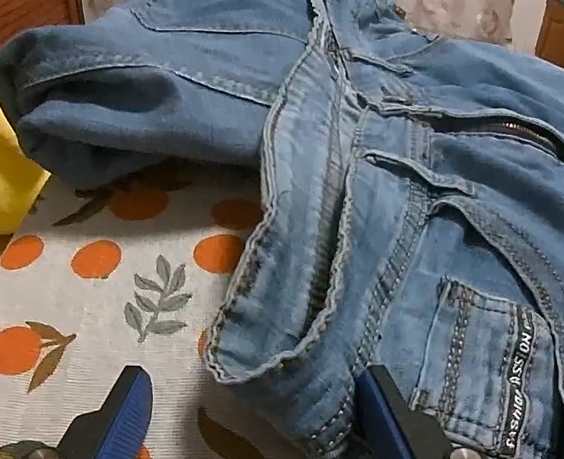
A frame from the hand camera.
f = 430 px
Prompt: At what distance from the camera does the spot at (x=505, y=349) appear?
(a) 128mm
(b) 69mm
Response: a

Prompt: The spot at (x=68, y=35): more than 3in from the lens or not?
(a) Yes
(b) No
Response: a

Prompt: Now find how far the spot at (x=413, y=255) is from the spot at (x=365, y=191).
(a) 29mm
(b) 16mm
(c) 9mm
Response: a

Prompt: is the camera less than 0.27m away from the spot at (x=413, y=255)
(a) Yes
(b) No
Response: a

